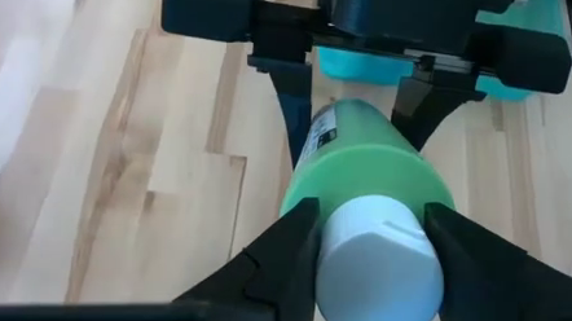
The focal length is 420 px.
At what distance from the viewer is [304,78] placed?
0.19 metres

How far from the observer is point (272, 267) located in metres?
0.07

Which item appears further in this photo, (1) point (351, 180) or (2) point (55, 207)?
(2) point (55, 207)

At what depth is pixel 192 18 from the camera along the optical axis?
0.18 metres

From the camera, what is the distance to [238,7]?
6.89 inches

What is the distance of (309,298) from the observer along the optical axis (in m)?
0.09

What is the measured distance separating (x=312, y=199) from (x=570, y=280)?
0.06 meters

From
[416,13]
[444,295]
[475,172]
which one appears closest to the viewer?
[444,295]

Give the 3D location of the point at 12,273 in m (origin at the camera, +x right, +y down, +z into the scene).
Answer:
(-0.230, 0.096, 0.385)

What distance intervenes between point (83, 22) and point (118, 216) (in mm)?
224

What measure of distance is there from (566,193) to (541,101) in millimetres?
106

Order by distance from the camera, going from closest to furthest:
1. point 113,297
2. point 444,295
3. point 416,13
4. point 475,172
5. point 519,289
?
1. point 519,289
2. point 444,295
3. point 416,13
4. point 113,297
5. point 475,172

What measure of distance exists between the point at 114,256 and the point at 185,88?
17.5 cm

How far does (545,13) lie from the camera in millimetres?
428

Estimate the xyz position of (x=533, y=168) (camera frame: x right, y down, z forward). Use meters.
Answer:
(0.257, 0.009, 0.409)

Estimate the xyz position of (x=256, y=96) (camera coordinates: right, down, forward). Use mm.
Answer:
(-29, -67, 441)

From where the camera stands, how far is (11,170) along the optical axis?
41.7cm

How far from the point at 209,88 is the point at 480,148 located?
0.952ft

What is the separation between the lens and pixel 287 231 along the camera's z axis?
0.09 m

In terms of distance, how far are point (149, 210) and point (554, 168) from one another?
406 mm

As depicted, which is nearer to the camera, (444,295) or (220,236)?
(444,295)

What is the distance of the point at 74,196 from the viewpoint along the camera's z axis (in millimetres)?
407

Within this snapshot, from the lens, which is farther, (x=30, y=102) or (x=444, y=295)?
(x=30, y=102)
